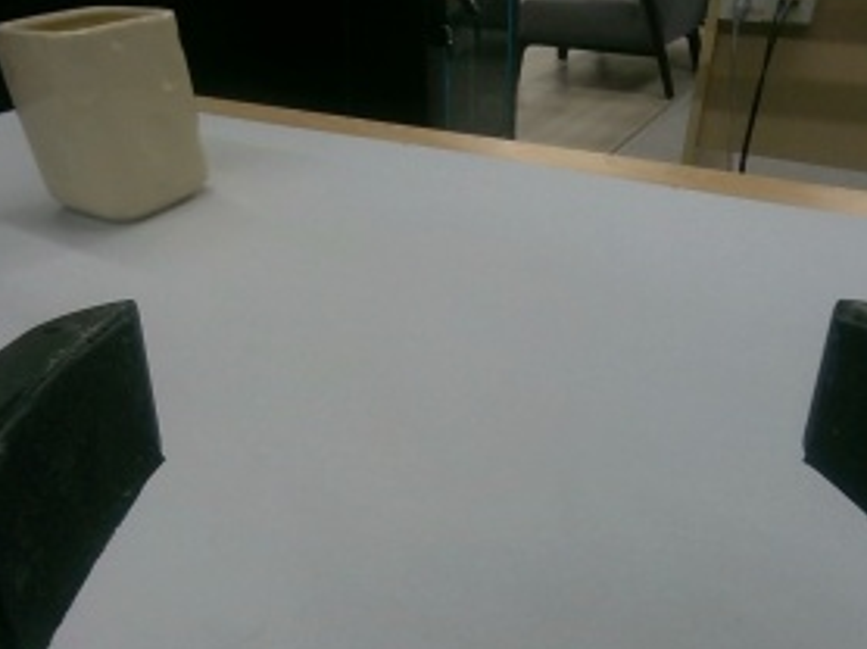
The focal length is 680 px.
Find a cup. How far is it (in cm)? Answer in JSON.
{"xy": [95, 73], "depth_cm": 35.9}
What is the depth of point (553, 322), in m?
0.301
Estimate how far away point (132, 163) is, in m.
0.392
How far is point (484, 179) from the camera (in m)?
0.450
